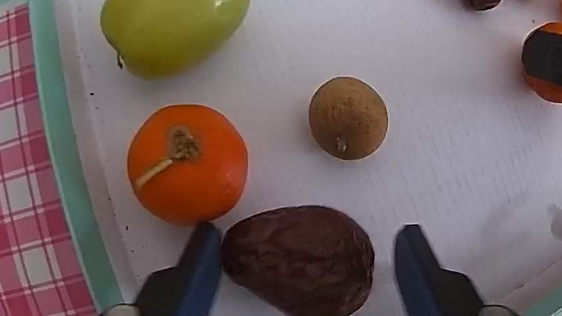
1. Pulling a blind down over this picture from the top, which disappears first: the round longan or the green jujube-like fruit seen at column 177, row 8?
the green jujube-like fruit
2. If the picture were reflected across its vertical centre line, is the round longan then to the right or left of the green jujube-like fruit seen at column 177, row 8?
left
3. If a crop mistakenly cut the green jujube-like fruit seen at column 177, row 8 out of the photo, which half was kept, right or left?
right
